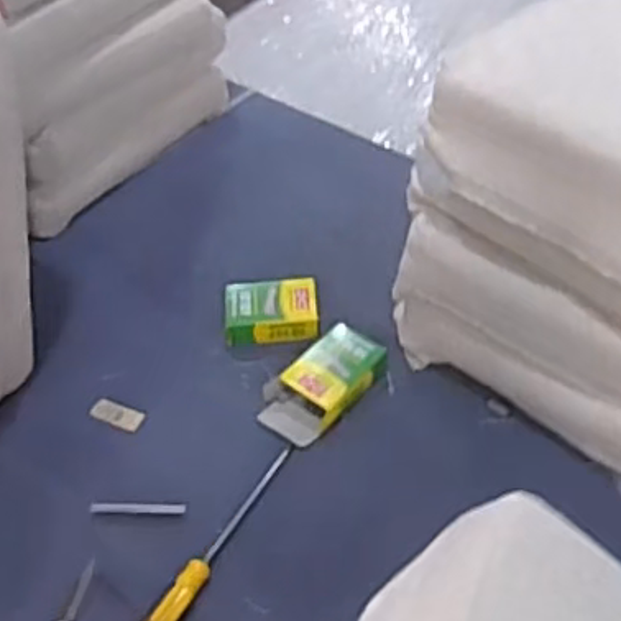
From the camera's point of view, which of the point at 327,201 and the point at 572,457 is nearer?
the point at 572,457

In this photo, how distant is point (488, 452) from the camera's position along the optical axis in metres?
1.084

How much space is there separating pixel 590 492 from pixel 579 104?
16.53 inches

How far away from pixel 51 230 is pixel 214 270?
0.251 metres

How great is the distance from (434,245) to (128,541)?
46.2cm

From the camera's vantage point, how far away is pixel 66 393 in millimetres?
1156

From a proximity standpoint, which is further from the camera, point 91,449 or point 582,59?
point 91,449

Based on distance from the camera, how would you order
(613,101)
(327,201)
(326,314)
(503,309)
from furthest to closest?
(327,201) > (326,314) > (503,309) > (613,101)

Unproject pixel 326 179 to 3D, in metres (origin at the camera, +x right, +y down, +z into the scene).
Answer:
(0.023, -0.196, 1.423)

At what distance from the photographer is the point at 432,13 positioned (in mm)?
2116

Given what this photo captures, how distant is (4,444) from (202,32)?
2.327ft

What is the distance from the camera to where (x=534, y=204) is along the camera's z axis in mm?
944

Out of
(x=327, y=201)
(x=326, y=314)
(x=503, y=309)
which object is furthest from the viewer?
(x=327, y=201)

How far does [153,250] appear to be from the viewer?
1.344 metres

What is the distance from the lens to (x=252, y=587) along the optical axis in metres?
0.972

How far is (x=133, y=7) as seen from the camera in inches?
52.86

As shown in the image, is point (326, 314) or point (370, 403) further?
point (326, 314)

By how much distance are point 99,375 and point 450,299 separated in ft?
1.435

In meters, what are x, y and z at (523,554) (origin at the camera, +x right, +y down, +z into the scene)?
(0.144, 0.165, 0.646)

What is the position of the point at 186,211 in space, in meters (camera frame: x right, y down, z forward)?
(-0.182, -0.146, 1.404)

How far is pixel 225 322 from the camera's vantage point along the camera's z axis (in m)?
1.214

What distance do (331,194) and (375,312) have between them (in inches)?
9.43

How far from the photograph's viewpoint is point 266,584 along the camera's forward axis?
38.50 inches
